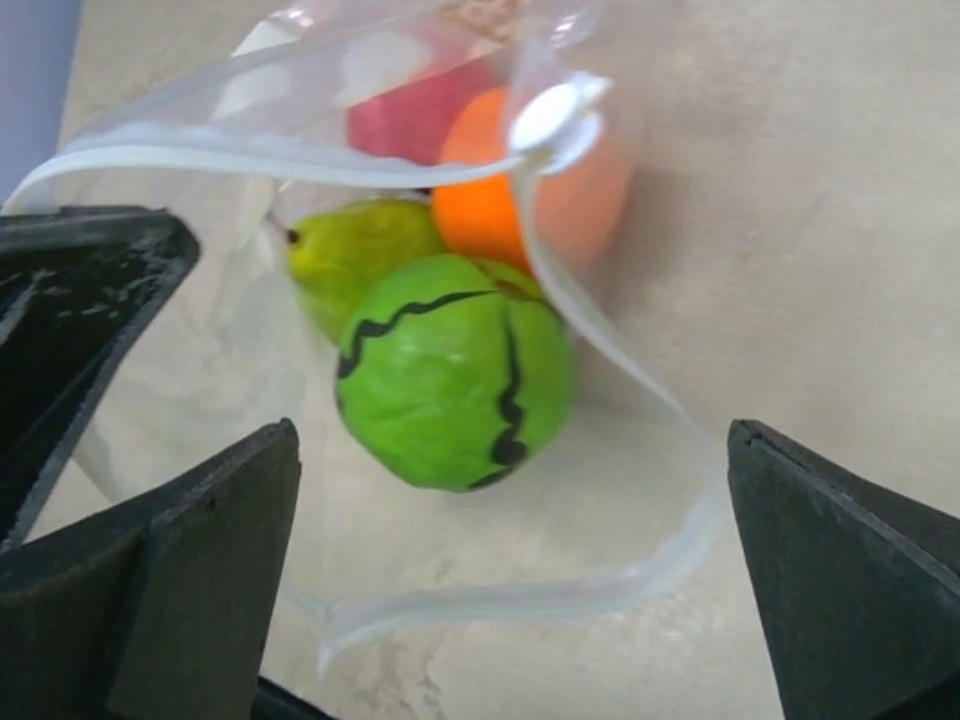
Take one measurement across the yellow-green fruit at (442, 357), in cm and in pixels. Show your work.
Physical span: about 7.4 cm
Opposite edges: (381, 281), (525, 460)
Apparent span = sqrt((525 - 381)^2 + (460 - 281)^2) = 230 px
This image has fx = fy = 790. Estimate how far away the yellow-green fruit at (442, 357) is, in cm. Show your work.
Depth = focal length * physical span / apparent span = 790 * 7.4 / 230 = 25.4 cm
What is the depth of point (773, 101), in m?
0.304
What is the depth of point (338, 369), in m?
0.249
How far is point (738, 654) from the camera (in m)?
0.299
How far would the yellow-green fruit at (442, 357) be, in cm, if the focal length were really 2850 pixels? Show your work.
Depth = focal length * physical span / apparent span = 2850 * 7.4 / 230 = 91.7 cm
